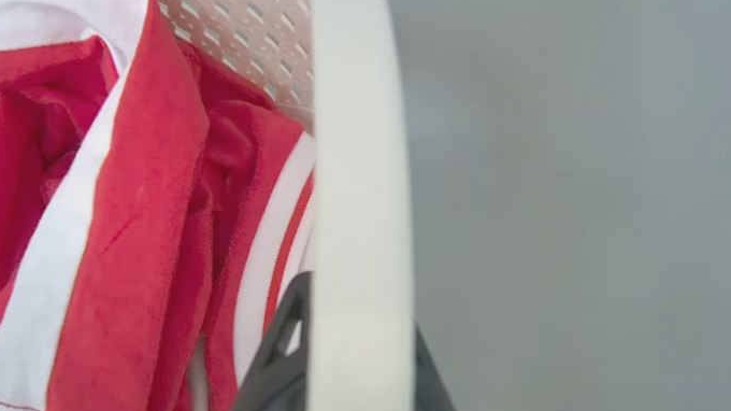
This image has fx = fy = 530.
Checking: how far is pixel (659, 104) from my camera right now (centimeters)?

37.7 centimeters.

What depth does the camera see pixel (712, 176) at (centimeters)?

36.3 centimeters.

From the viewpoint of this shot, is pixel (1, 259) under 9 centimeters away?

No.

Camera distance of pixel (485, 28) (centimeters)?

40.9 centimeters.

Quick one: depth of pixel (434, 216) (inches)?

15.3 inches.

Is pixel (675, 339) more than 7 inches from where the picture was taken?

Yes.

